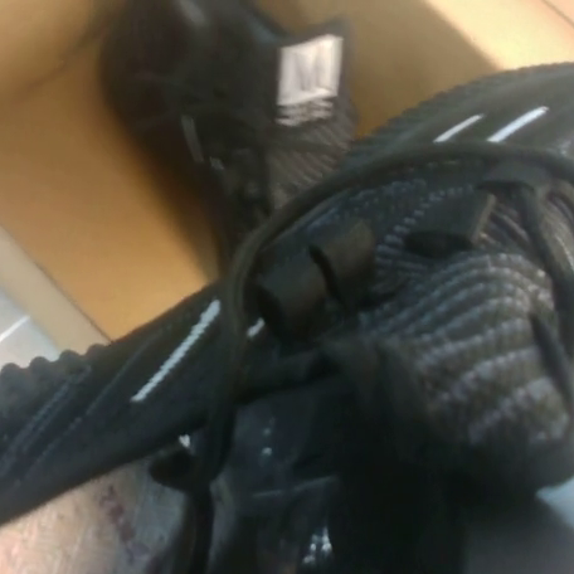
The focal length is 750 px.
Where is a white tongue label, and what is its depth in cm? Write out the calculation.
Position in the image: (312, 62)
Edge pixels: (307, 120), (312, 39)
Size in the image = √((312 - 307)² + (120 - 39)²) = 81 px
Actual size ≈ 3.6 cm
Distance = focal length · actual size / size in the image = 750 · 3.6 / 81 = 33.3 cm
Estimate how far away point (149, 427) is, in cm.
10.6
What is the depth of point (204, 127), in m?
0.382
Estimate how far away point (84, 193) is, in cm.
43.0
